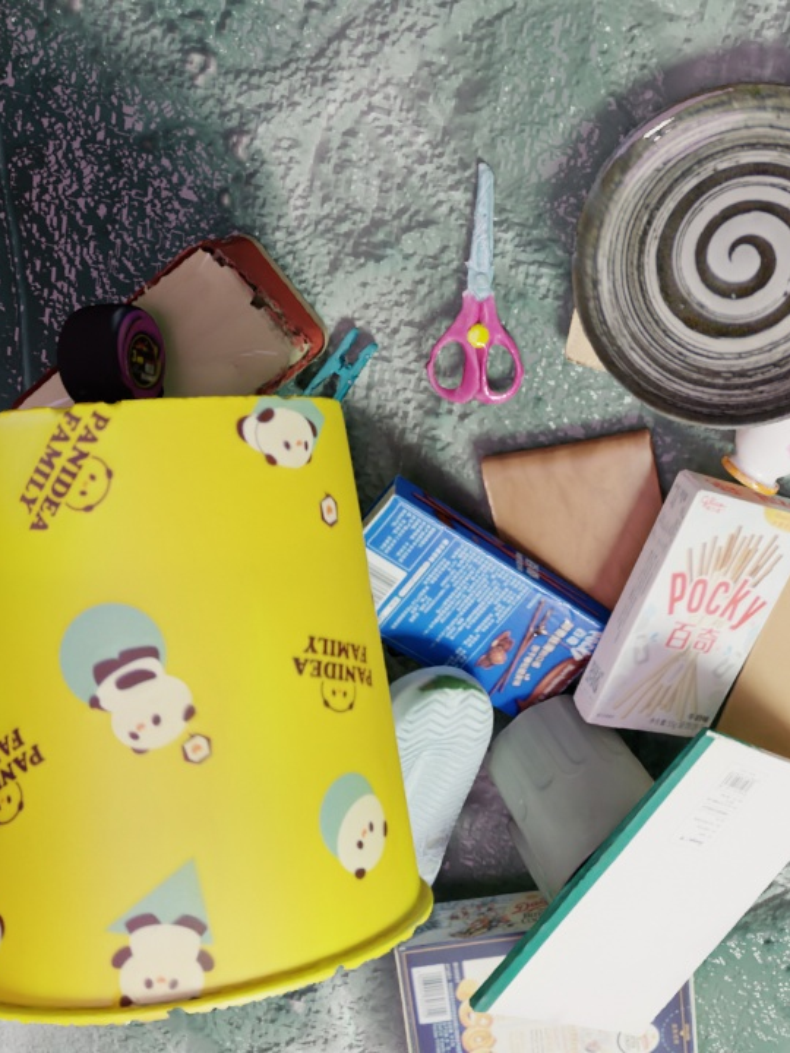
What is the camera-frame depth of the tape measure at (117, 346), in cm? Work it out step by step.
Edges: (56, 353), (165, 353)
Actual span across the line of sight ≈ 5.6 cm
Apparent span = 165 − 56 = 109 px
Focal length ≈ 1340 px
Depth = focal length × actual span ÷ apparent span = 1340 × 5.6 ÷ 109 = 68.8 cm
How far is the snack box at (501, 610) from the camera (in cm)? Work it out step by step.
Edges: (362, 531), (582, 671)
Actual span across the line of sight ≈ 15.0 cm
Apparent span = √((582 − 362)² + (671 − 531)²) = 261 px
Depth = focal length × actual span ÷ apparent span = 1340 × 15.0 ÷ 261 = 77.0 cm
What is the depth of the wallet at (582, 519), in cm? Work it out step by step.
Edges: (486, 499), (663, 499)
Actual span across the line of sight ≈ 10.4 cm
Apparent span = 663 − 486 = 177 px
Depth = focal length × actual span ÷ apparent span = 1340 × 10.4 ÷ 177 = 78.7 cm
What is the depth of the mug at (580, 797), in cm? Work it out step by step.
Edges: (624, 740), (520, 855)
Actual span across the line of sight ≈ 9.2 cm
Apparent span = √((624 − 520)² + (855 − 740)²) = 155 px
Depth = focal length × actual span ÷ apparent span = 1340 × 9.2 ÷ 155 = 79.5 cm
